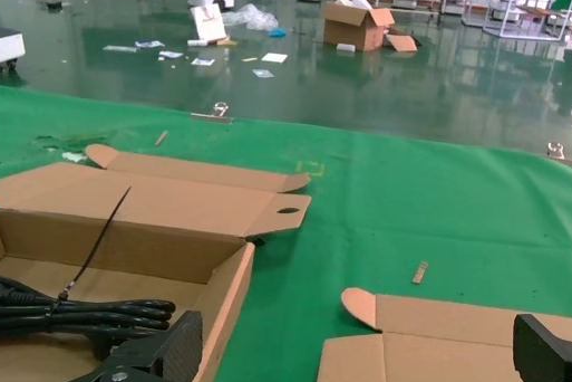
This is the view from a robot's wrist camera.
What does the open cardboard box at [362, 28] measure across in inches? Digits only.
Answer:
13.7
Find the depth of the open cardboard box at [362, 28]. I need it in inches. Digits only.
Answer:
150.9
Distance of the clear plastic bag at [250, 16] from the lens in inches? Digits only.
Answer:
177.3
